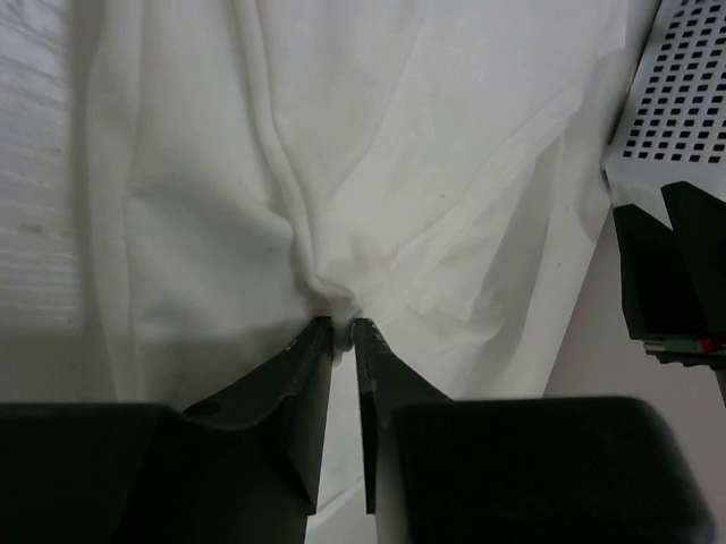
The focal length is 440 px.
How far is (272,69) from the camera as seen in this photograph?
10.7 centimetres

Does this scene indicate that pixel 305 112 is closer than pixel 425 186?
Yes

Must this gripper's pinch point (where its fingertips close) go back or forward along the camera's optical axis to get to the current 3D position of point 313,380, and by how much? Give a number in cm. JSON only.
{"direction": "back", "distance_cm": 4.2}

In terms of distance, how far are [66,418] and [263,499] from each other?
0.035 m

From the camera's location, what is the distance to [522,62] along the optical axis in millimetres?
221

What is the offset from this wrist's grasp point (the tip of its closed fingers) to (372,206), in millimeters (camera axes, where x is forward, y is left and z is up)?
(9, -11, 42)

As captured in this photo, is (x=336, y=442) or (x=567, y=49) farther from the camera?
(x=567, y=49)

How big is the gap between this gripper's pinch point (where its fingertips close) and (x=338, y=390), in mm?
43

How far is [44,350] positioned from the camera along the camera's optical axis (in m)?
0.087

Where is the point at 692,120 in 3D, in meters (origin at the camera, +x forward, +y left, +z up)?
(0.390, -0.301, 0.141)

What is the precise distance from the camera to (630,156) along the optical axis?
424 millimetres

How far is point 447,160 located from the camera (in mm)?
192

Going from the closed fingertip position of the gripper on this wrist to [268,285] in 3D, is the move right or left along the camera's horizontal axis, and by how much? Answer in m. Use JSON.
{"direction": "left", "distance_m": 0.021}

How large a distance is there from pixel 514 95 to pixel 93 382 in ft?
0.729

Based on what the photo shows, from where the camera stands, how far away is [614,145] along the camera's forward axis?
437 mm

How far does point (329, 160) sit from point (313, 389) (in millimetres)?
67

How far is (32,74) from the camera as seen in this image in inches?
2.83

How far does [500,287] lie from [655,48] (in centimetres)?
32.1

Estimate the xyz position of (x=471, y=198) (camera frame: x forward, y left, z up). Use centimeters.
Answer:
(22.2, -5.9, 4.0)

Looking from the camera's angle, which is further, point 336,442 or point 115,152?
point 336,442

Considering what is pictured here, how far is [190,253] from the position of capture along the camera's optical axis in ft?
0.352

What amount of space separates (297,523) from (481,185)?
187mm

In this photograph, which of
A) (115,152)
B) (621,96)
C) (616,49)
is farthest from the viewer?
(621,96)

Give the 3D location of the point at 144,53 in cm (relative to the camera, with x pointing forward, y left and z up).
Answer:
(8.4, 4.0, 4.3)

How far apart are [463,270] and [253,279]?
0.470 ft

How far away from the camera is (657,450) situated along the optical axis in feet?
0.103

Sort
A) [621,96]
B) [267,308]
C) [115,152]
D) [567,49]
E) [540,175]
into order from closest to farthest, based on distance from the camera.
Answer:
[115,152]
[267,308]
[567,49]
[540,175]
[621,96]
